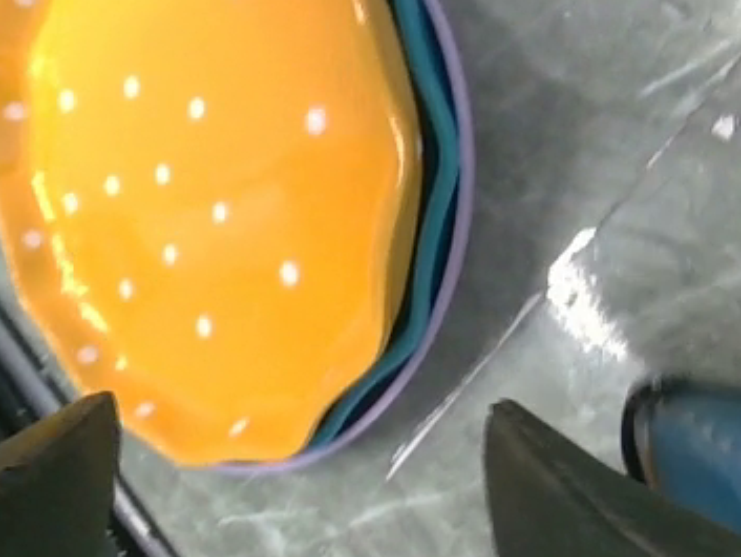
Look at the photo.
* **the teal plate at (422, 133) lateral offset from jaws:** 3.0 centimetres to the right
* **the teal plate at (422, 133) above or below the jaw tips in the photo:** above
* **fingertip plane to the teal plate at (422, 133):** 9.1 centimetres
